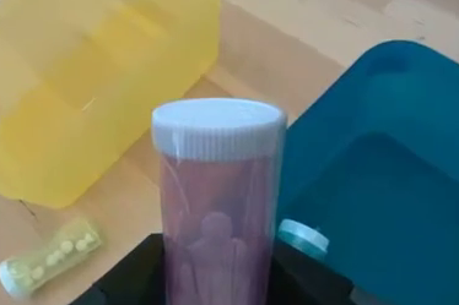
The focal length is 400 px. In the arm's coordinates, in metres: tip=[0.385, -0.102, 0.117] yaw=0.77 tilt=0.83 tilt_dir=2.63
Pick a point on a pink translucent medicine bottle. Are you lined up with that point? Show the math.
Pink translucent medicine bottle: pixel (217, 224)
Going straight down, the gripper lands at: (218, 248)
Error right in the image ≈ 0.006 m
Error up in the image ≈ -0.002 m
Image right, in the arm's axes = (cos(yaw), sin(yaw)) = (cos(0.77), sin(0.77)) = (0.718, 0.696)
Image up, in the arm's axes = (-sin(yaw), cos(yaw)) = (-0.696, 0.718)
Move = error right · image right + error up · image up = 0.006 · (0.718, 0.696) + (-0.002) · (-0.696, 0.718) = (0.006, 0.003) m
Target = tip + move = (0.385, -0.102) + (0.006, 0.003) = (0.391, -0.099) m
Distance to move = √(0.006² + 0.003²) = 0.007 m
Lined up (within 0.02 m)? 0.007 < 0.02, so yes
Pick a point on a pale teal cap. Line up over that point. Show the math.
Pale teal cap: pixel (304, 237)
Going straight down, the gripper lands at: (218, 248)
Error right in the image ≈ 0.025 m
Error up in the image ≈ 0.032 m
Image right, in the arm's axes = (cos(yaw), sin(yaw)) = (cos(0.77), sin(0.77)) = (0.718, 0.696)
Image up, in the arm's axes = (-sin(yaw), cos(yaw)) = (-0.696, 0.718)
Move = error right · image right + error up · image up = 0.025 · (0.718, 0.696) + 0.032 · (-0.696, 0.718) = (-0.004, 0.040) m
Target = tip + move = (0.385, -0.102) + (-0.004, 0.040) = (0.381, -0.062) m
Distance to move = √((-0.004)² + 0.040²) = 0.040 m
Already lined up (within 0.02 m)? 0.040 ≥ 0.02, so no
